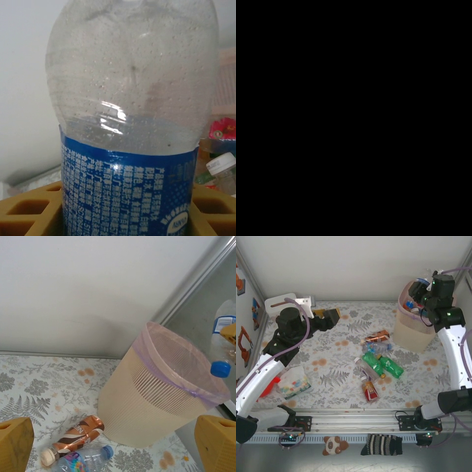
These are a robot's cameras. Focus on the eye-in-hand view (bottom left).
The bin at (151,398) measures 24.9 centimetres across.
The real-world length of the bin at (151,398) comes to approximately 37.6 centimetres.
